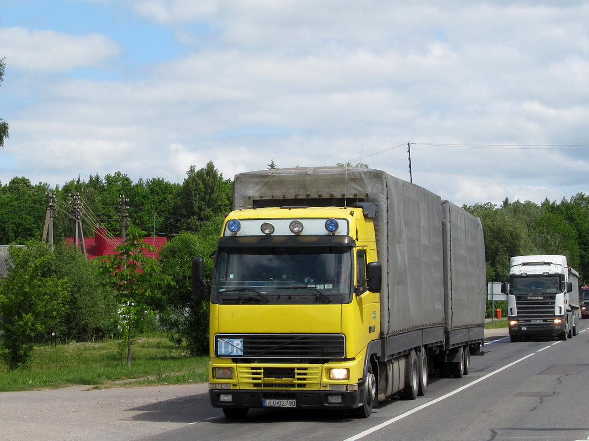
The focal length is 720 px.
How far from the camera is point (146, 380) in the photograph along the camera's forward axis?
18.2 meters

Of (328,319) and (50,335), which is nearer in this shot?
(328,319)

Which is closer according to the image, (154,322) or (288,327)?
(288,327)

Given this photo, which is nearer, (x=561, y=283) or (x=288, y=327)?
(x=288, y=327)

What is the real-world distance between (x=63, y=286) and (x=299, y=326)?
14.7 metres

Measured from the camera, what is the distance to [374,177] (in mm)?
11745

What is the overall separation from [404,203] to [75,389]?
372 inches

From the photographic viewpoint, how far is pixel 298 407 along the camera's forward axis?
404 inches

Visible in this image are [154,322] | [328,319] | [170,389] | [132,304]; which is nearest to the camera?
[328,319]

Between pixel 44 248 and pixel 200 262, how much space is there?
44.8 feet

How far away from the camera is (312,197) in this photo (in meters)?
11.9

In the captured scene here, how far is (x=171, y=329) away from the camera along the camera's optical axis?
27.2 meters

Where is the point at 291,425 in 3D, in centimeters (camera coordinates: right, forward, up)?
(-5, 1062, -304)

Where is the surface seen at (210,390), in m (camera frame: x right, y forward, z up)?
(-1.25, 10.63, -2.52)

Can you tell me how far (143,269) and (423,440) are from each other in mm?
14829

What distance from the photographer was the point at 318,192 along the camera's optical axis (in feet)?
39.0

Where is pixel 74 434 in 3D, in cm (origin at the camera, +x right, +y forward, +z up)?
(-315, 1021, -307)

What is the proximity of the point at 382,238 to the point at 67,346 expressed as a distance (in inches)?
1100

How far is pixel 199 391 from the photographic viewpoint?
52.8 feet

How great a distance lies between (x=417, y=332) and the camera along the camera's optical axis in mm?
13619

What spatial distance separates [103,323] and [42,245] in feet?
57.2

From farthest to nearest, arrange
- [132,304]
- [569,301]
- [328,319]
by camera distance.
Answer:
[569,301], [132,304], [328,319]

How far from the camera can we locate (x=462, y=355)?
1804 cm
